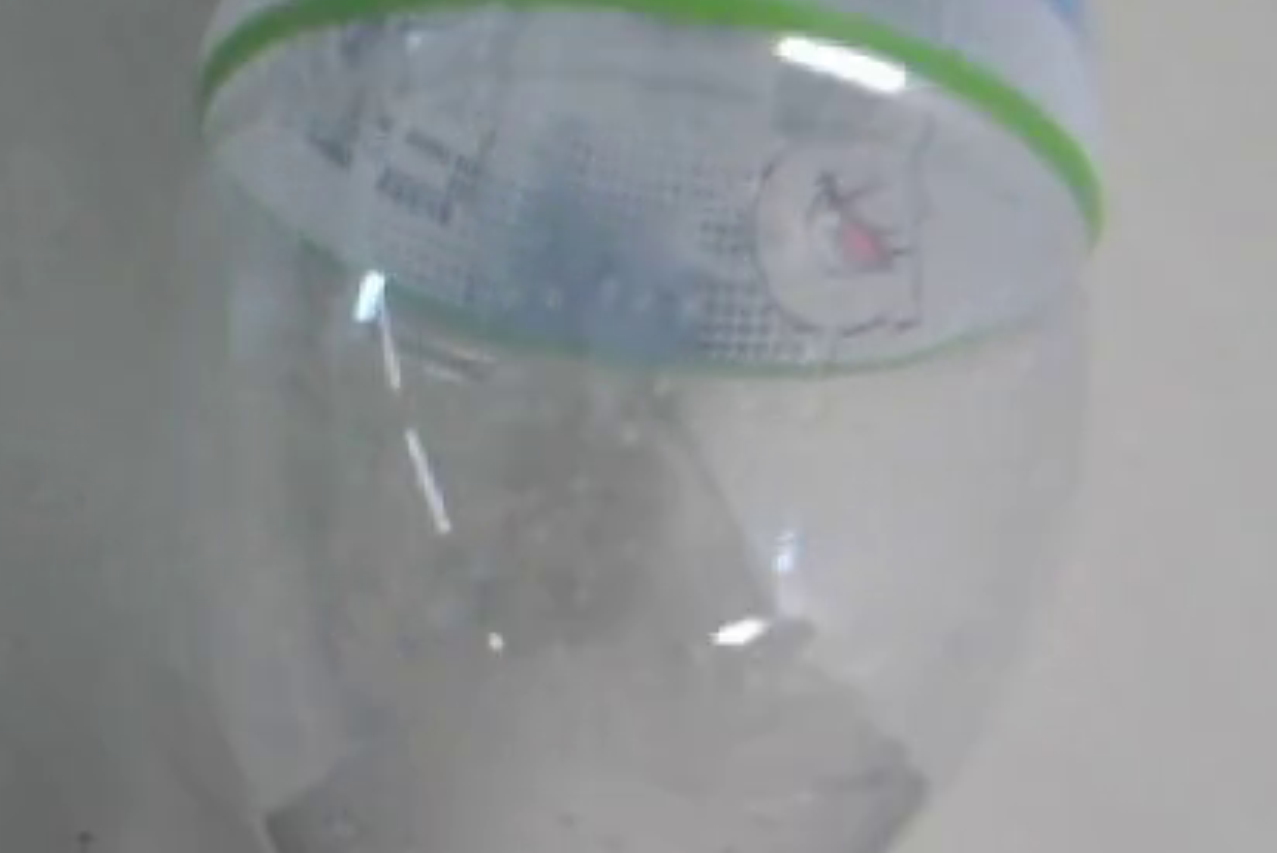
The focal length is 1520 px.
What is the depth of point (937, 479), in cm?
16.6
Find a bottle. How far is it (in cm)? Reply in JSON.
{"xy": [813, 417], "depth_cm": 16.1}
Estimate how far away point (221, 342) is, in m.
0.15
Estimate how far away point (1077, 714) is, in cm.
16.7
